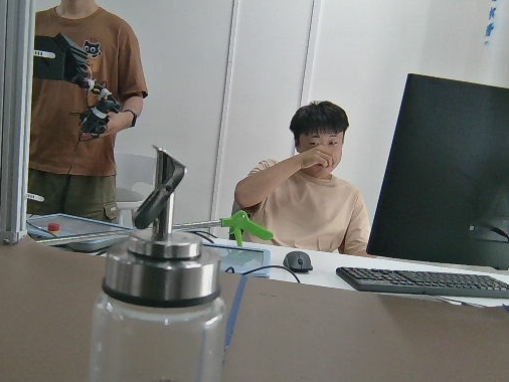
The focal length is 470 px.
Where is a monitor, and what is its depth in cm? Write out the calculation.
Location: (465, 175)
Edges: (450, 262), (478, 83)
Apparent size = √((478 - 450)² + (262 - 83)²) = 181 px
Real size ≈ 31.4 cm
Distance from the camera = focal length · real size / apparent size = 470 · 31.4 / 181 = 81.5 cm
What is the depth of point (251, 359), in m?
0.47
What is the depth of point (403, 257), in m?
0.83
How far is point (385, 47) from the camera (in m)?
2.48
